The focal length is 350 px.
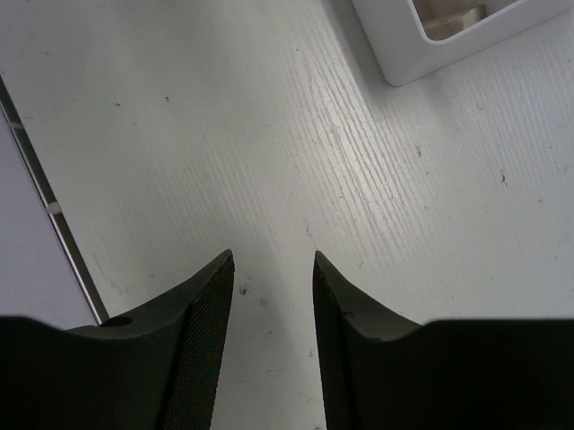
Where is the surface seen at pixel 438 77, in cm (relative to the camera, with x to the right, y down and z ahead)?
(10.3, -9.8, 23.9)

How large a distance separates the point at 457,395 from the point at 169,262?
0.238 m

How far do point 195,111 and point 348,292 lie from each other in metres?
0.189

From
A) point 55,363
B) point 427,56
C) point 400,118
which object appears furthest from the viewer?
point 400,118

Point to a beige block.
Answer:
[453, 20]

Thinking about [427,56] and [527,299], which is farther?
[527,299]

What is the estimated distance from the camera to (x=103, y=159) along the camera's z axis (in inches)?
9.64

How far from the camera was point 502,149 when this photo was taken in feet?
0.790

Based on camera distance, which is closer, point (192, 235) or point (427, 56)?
point (427, 56)

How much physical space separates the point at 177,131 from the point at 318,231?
0.396 feet

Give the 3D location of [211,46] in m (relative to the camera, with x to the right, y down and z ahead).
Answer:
(-0.052, -0.120, 0.240)

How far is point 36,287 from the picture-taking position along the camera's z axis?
24.8 centimetres

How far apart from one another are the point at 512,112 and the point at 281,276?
0.196 meters

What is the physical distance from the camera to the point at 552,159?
9.48 inches

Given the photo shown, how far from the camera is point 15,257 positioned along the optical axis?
0.247 m

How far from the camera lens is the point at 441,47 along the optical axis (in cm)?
17.3

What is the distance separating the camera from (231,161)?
9.59 inches

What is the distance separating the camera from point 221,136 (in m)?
0.243
